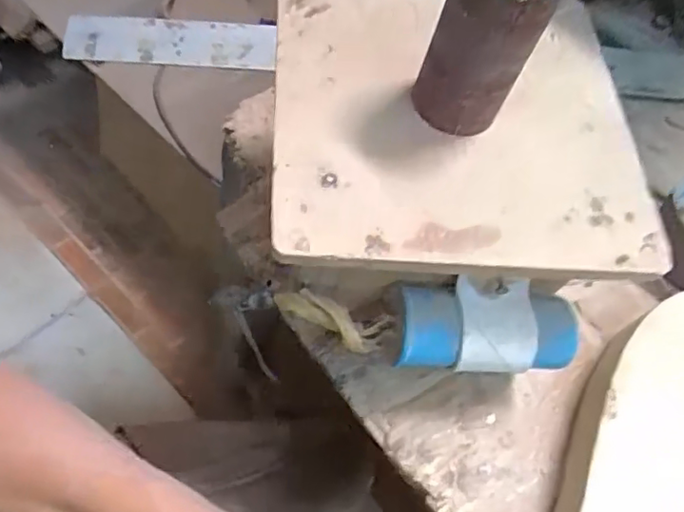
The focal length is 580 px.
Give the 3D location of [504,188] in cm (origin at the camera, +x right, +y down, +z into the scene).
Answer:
(8.2, -3.5, 30.1)

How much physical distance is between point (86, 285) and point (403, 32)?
37.71 inches

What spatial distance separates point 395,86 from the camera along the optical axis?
1.059 ft

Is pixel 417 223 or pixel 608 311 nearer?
pixel 417 223

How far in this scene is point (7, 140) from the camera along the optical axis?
124.1cm

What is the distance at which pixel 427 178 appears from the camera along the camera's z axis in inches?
11.69

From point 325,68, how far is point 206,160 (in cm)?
69.8

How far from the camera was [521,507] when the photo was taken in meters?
0.358

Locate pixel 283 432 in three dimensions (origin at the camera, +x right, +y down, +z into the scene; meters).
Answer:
(-0.054, 0.162, 0.531)

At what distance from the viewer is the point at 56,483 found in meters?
0.307

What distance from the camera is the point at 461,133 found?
0.315m

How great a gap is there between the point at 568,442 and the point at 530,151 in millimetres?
188

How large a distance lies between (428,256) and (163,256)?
3.293ft

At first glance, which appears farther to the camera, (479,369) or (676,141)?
(676,141)

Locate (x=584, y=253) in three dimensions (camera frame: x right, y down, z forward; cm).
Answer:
(11.7, -0.2, 29.2)

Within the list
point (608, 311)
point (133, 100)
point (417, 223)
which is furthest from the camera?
point (133, 100)

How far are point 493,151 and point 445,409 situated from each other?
17.0 centimetres

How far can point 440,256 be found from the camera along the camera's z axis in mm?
282

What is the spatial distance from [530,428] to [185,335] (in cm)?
83.3

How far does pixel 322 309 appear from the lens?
32.9 cm

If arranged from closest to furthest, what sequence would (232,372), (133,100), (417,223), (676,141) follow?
(417,223) → (676,141) → (133,100) → (232,372)

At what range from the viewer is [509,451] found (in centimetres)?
37.4

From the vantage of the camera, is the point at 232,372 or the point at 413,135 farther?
the point at 232,372
